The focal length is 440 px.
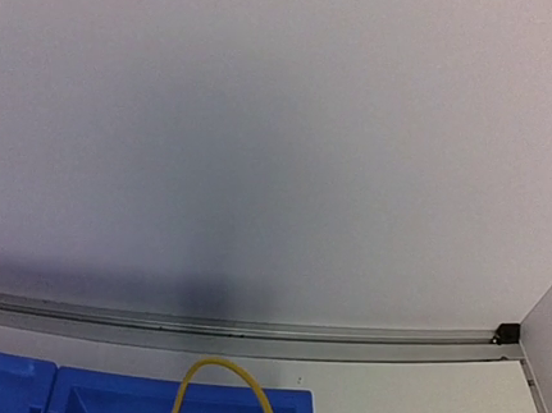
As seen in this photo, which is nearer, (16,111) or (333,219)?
(16,111)

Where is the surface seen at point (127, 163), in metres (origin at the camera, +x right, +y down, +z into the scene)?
(-0.109, -0.033, 0.312)

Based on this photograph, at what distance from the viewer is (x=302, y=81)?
0.28 meters

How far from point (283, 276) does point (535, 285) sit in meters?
0.28

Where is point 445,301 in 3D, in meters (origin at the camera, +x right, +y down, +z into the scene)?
(0.177, 0.098, 0.431)

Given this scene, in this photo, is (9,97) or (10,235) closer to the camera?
(9,97)

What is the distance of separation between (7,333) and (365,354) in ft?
1.16

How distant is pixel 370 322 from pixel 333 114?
0.25 metres

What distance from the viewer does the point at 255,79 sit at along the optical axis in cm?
27.7

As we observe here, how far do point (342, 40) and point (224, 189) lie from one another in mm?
141

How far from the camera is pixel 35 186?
31.9 cm

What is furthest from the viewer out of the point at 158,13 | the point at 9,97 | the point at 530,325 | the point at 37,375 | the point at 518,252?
the point at 530,325

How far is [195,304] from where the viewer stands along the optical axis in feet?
1.37

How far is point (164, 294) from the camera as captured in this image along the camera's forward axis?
0.41 metres

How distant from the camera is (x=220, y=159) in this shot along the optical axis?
0.32m

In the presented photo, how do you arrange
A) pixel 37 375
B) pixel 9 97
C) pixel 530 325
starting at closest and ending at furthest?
1. pixel 37 375
2. pixel 9 97
3. pixel 530 325

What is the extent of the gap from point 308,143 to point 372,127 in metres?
0.05

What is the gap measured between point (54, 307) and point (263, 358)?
0.716ft

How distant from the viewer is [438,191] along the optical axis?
339 mm

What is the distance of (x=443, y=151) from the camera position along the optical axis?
0.32 m

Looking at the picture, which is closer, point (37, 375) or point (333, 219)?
point (37, 375)

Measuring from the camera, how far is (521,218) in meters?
0.36

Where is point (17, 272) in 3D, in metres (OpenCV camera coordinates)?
(-0.257, 0.063, 0.382)
